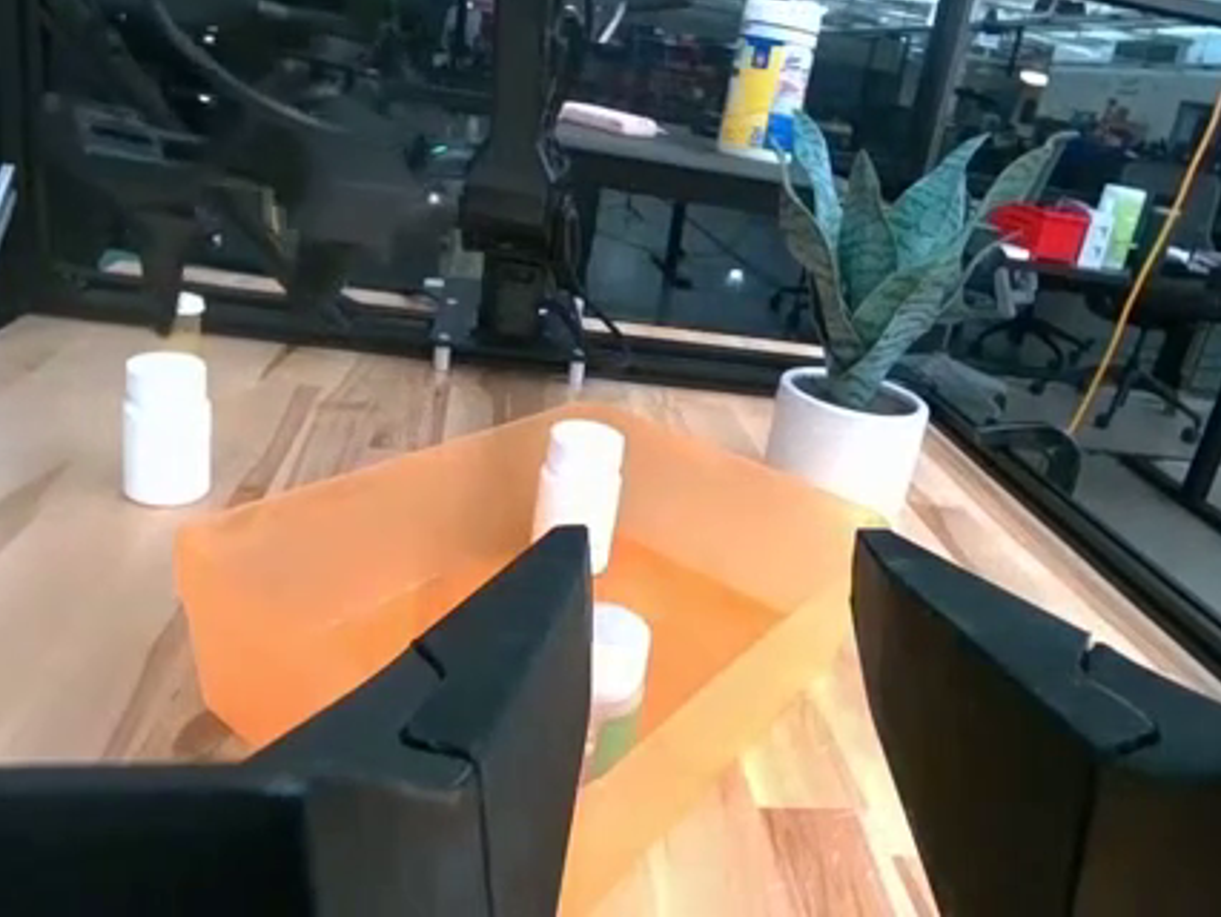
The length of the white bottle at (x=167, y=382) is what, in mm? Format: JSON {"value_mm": 75}
